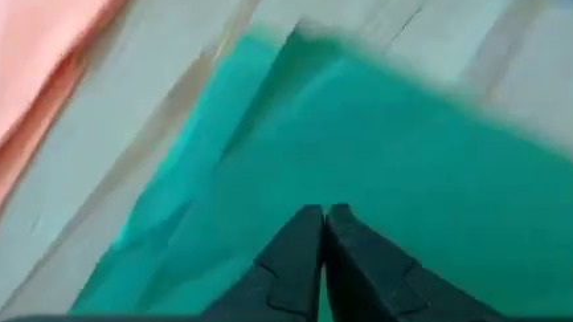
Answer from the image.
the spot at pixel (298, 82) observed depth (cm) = 18.0
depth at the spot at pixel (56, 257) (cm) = 16.8
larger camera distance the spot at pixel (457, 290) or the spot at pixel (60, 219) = spot at pixel (60, 219)
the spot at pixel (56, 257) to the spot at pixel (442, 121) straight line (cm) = 16.3
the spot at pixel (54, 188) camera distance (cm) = 17.5
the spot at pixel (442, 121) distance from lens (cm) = 17.2
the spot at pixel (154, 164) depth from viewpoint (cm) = 17.5
